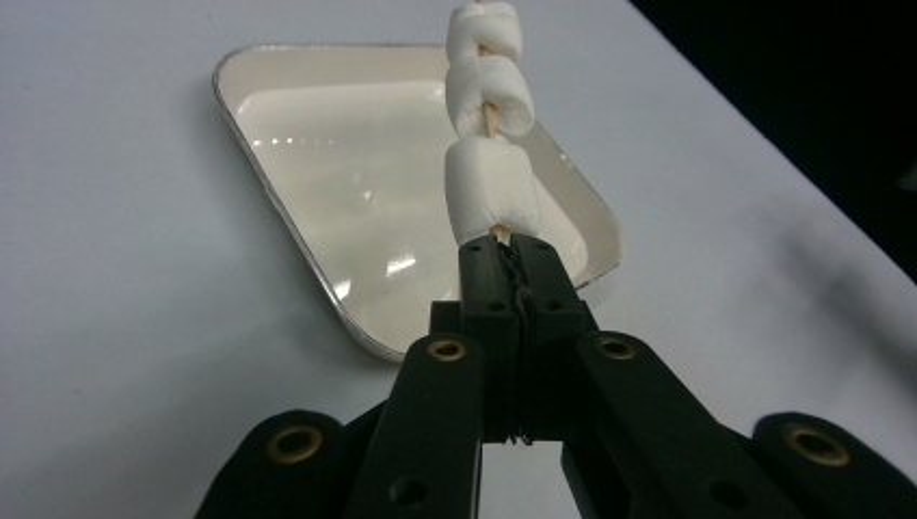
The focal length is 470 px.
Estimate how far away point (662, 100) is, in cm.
39.3
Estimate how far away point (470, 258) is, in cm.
10.0
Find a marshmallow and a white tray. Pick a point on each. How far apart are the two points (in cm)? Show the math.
Marshmallow: at (492, 200), depth: about 12.8 cm
White tray: at (336, 109), depth: about 21.7 cm
Gap in the image plane: about 8.5 cm
Depth gap = 21.7 - 12.8 = 8.9 cm
Distance = sqrt(gap in the image plane^2 + depth gap^2) = sqrt(8.5^2 + 8.9^2) = 12.3 cm
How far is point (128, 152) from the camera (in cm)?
16.3
